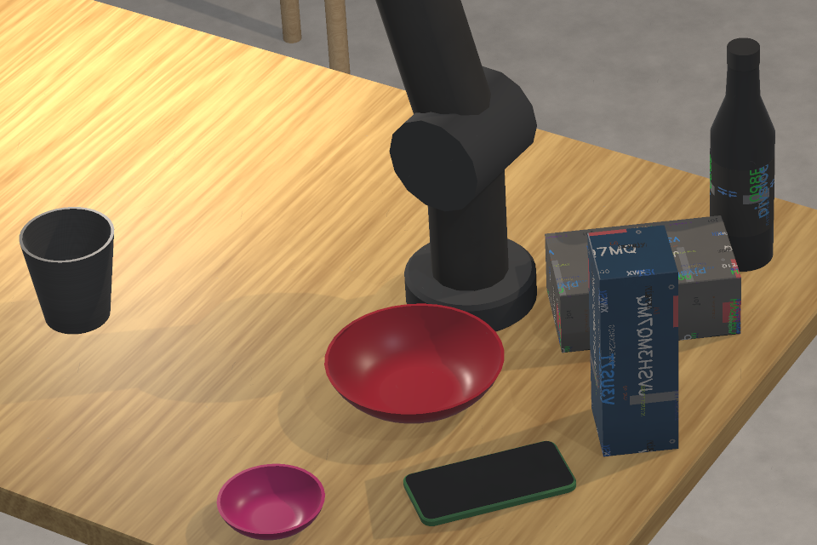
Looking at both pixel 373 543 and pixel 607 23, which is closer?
pixel 373 543

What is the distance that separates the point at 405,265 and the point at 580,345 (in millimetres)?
216

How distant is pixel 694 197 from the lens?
3.218 meters

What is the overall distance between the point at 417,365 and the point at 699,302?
26.2cm

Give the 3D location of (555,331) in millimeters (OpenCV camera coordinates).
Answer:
(135, 55, 3056)

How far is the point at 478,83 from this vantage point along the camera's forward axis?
2.954 metres

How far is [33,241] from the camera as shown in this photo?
10.125ft

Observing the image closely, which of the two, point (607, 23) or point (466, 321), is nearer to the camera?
point (466, 321)

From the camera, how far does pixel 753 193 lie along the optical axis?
10.054 ft

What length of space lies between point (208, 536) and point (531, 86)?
6.905 ft

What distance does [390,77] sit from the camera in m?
4.900

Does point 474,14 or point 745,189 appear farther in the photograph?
point 474,14

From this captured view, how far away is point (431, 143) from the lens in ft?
9.678

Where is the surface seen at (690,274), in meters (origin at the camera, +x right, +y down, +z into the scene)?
(0.256, 0.002, 3.007)

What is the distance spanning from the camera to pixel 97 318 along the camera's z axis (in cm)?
308.8

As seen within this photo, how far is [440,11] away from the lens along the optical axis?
2.910 meters

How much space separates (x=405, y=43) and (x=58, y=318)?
17.11 inches
